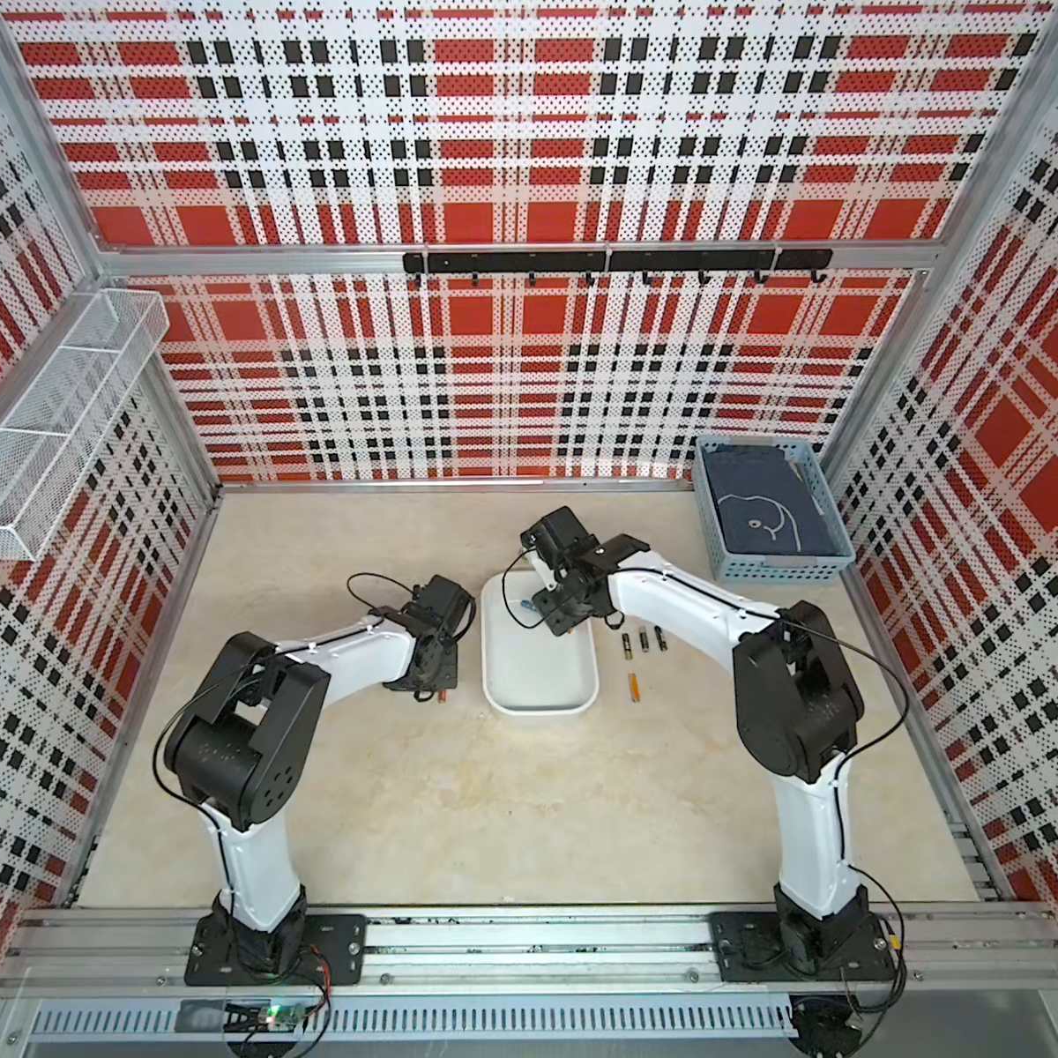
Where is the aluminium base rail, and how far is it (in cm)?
(430, 979), 74.2 cm
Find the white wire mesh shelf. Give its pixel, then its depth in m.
(6, 507), 0.694 m
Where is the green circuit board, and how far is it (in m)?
(246, 1016), 0.728 m
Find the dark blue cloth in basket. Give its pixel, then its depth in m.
(763, 504), 1.085 m
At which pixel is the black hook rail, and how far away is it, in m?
(818, 260), 0.903 m
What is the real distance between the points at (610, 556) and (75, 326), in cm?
73.6
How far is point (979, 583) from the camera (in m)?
0.881
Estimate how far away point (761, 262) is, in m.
0.904
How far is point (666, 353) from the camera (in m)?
1.079
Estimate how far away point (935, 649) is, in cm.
96.7
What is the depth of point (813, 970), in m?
0.666
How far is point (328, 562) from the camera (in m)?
1.120
